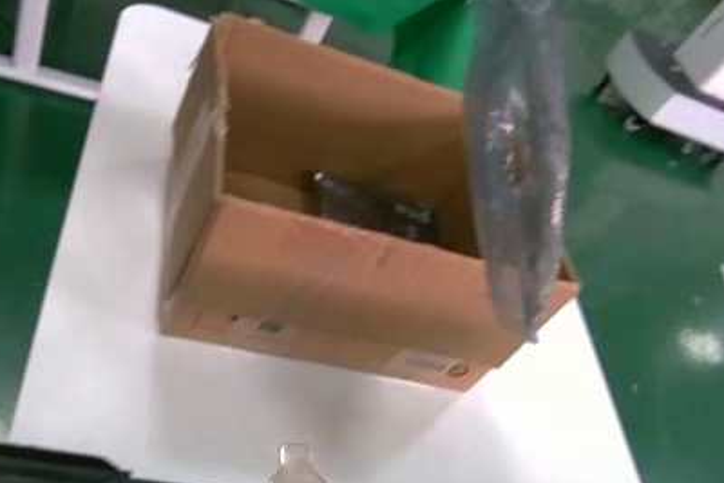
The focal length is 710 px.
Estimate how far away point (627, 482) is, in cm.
70.2
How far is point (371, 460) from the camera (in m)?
0.606
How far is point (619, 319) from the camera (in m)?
2.177
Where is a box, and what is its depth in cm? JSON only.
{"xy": [266, 277], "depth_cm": 55.2}
